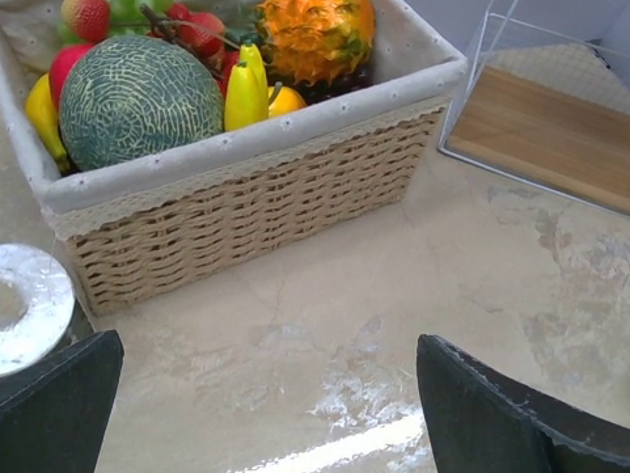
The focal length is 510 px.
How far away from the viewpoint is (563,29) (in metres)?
0.83

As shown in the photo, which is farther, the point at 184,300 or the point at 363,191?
the point at 363,191

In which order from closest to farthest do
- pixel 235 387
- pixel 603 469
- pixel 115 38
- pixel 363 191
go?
1. pixel 603 469
2. pixel 115 38
3. pixel 235 387
4. pixel 363 191

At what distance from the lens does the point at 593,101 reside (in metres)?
0.75

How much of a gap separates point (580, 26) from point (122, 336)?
82.6 cm

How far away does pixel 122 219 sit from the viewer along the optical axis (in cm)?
35.8

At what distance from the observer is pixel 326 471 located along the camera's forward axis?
401mm

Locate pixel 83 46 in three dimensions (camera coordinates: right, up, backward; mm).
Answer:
(-198, 162, -433)

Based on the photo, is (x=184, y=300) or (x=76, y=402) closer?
(x=76, y=402)

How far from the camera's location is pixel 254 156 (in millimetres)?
368

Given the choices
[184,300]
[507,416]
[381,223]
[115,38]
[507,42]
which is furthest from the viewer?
[507,42]

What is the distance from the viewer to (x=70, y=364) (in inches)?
4.42

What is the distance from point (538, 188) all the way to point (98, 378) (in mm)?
607

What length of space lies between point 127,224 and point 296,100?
0.21 m

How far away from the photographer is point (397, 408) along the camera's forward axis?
44.1cm

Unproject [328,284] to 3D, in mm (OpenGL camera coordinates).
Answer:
(13, -48, -502)

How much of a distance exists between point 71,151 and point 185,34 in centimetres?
16.0

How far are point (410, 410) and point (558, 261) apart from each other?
0.26m

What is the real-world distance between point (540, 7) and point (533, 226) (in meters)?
0.39

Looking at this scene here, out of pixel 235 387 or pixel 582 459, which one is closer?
pixel 582 459

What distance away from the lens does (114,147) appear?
33.6cm

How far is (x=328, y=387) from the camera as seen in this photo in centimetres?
44.2

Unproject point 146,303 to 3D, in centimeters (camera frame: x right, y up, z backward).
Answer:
(-15.4, -6.1, -45.7)
